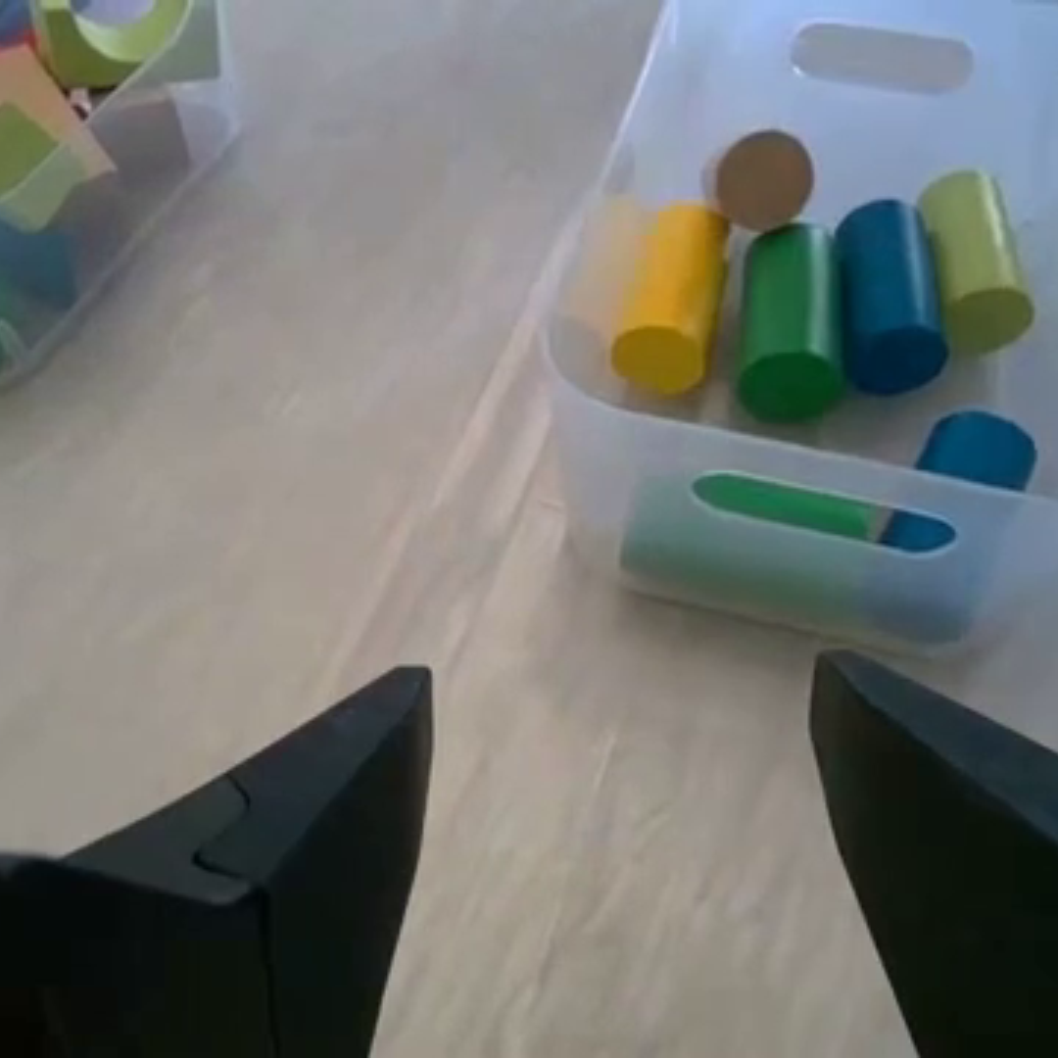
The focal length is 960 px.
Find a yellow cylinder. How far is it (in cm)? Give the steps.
Location: (665, 327)
Edge pixels: (633, 285), (715, 310)
Apparent size = √((715 − 633)² + (310 − 285)²) = 86 px
Real size ≈ 2.6 cm
Depth = focal length × real size ÷ apparent size = 960 × 2.6 ÷ 86 = 29.0 cm
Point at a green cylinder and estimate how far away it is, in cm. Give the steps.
Location: (792, 380)
Edge pixels: (742, 323), (839, 323)
Apparent size = 839 − 742 = 97 px
Real size ≈ 2.8 cm
Depth = focal length × real size ÷ apparent size = 960 × 2.8 ÷ 97 = 27.7 cm
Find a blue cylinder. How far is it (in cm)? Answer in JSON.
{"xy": [894, 348], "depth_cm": 28.4}
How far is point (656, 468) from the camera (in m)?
0.22
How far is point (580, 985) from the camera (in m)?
0.21
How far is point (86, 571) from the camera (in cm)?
27.7
